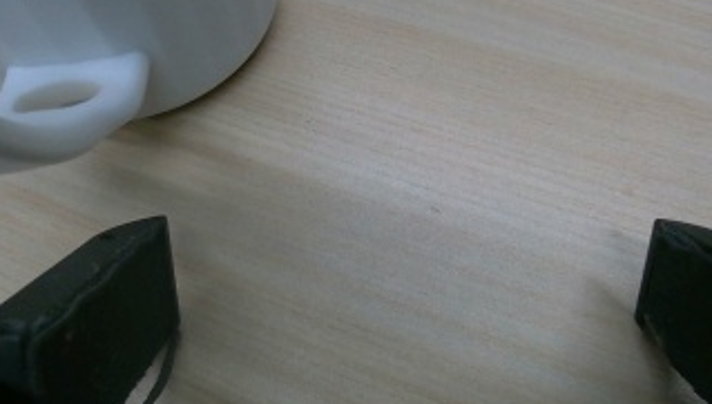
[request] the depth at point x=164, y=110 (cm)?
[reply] Its depth is about 11.9 centimeters.
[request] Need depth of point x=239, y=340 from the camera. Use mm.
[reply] Close to 99 millimeters.
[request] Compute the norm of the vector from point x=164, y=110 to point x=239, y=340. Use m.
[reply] About 0.059 meters, straight-line.
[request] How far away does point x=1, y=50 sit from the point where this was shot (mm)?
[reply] That's 95 millimeters.
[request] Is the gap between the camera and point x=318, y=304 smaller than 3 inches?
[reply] No.
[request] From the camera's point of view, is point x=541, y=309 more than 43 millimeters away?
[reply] Yes.
